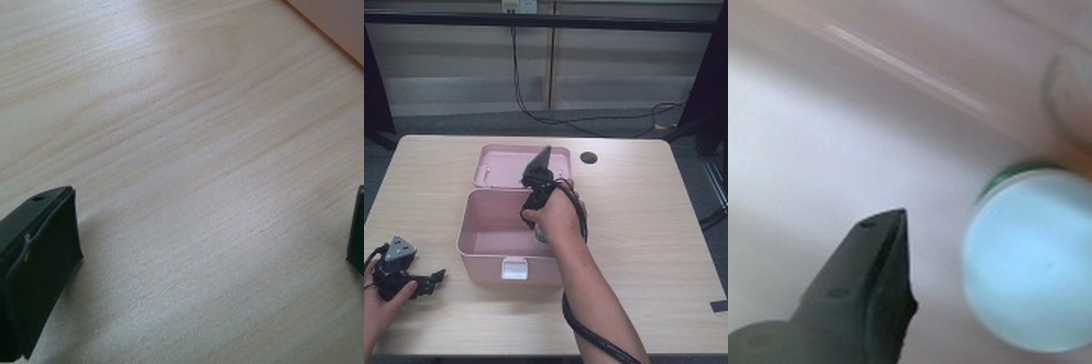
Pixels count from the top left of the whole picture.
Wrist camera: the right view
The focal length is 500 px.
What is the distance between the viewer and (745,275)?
0.177m

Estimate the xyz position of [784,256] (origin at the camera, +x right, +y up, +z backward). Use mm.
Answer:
(-41, -25, -174)

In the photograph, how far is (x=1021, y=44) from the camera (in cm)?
15.7

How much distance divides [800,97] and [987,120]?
6.1 cm

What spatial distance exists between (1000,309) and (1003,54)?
0.284 feet

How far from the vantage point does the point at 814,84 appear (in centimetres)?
17.0

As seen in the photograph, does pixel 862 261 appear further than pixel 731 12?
No

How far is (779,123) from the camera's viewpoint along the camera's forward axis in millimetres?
172

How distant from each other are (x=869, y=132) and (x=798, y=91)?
0.086ft

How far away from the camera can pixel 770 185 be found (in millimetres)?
174

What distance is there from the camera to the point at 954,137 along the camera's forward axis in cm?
16.3

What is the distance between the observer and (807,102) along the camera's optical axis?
170 millimetres

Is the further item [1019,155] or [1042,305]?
[1019,155]

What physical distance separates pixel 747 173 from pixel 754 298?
4.2cm

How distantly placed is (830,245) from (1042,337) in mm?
87

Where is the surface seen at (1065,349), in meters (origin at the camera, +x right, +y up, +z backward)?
(0.034, -0.037, -0.104)

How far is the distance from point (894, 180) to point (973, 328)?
0.183 feet

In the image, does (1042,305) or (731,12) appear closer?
(1042,305)

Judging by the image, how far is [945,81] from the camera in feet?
0.531

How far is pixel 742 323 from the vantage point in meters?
0.178

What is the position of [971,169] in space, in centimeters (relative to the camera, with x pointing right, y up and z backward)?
(2.0, 0.4, -16.2)
